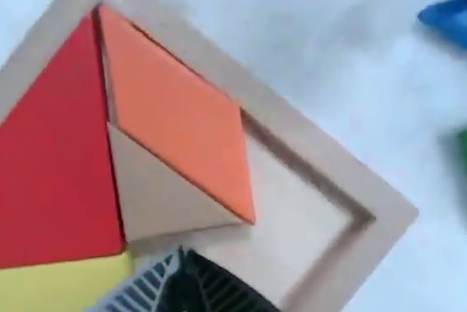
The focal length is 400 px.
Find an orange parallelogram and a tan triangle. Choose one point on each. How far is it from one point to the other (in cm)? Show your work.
Orange parallelogram: pixel (182, 111), depth ≈ 11.3 cm
Tan triangle: pixel (156, 194), depth ≈ 11.3 cm
Difference in the image plane ≈ 2.5 cm
Depth difference = 11.3 - 11.3 = 0.0 cm
Straight-line distance = √(difference in the image plane² + depth difference²) = √(2.5² + 0.0²) = 2.5 cm
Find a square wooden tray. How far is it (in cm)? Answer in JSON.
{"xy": [366, 215], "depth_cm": 12.1}
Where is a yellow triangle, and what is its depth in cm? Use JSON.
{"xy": [5, 310], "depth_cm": 11.5}
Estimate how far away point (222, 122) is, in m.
0.11
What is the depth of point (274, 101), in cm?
11.8
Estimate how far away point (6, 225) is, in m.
0.11
